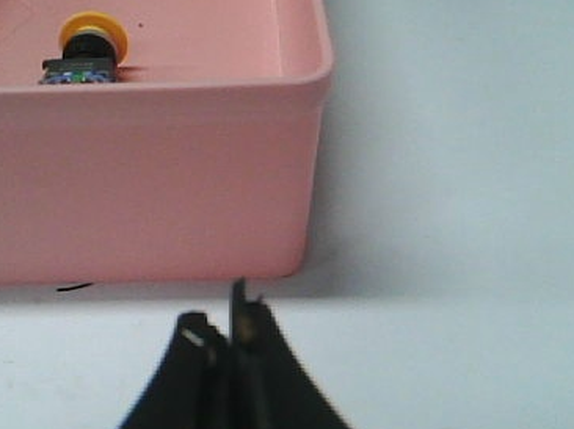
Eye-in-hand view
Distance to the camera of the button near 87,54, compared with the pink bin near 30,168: farther.
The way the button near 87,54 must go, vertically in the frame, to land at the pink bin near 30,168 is down.
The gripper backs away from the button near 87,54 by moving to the right.
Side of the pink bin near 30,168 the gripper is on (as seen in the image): right
